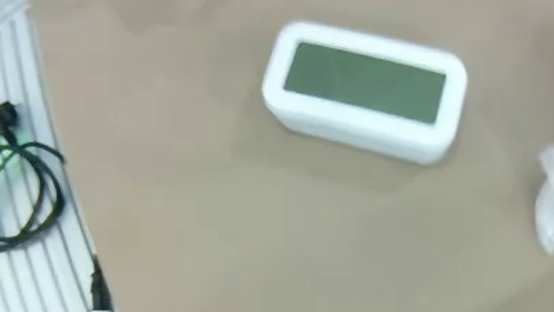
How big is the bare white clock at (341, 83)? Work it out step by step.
Physical size: about 13.8 cm
Opposite edges: (268, 65), (461, 114)
Size in the image = sqrt((461 - 268)^2 + (114 - 65)^2) = 199 px
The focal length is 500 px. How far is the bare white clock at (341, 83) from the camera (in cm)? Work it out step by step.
Depth = focal length * physical size / size in the image = 500 * 13.8 / 199 = 34.7 cm
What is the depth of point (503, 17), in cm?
37.8
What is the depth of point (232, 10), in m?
0.408
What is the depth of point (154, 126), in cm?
40.0
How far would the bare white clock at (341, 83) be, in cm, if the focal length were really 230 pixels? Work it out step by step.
Depth = focal length * physical size / size in the image = 230 * 13.8 / 199 = 15.9 cm
